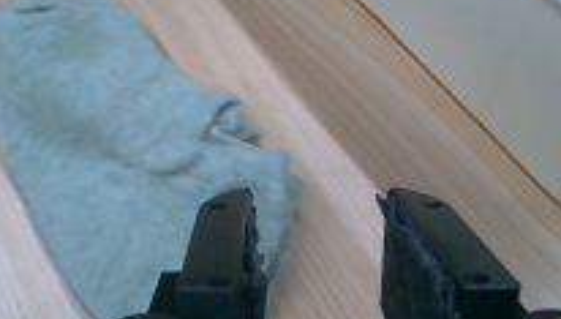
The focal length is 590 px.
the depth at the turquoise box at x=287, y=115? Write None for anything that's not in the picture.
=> None
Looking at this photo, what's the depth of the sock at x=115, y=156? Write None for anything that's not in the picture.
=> 20.4 cm
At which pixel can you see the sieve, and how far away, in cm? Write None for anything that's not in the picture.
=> None
